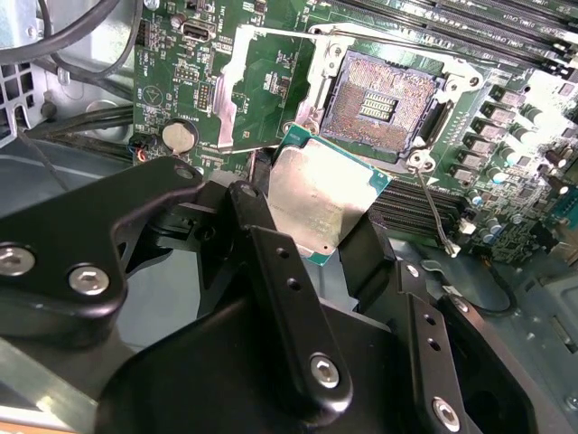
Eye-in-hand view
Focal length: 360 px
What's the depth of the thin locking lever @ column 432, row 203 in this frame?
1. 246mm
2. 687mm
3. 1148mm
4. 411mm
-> 1.
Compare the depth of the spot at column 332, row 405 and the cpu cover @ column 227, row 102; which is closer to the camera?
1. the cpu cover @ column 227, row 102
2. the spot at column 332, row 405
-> 2.
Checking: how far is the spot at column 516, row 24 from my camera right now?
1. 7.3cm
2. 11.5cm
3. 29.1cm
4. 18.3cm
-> 4.
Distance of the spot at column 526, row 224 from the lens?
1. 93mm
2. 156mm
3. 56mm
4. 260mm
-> 4.
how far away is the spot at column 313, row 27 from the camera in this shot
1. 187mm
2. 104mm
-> 1.
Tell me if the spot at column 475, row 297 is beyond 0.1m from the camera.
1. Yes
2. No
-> 1.
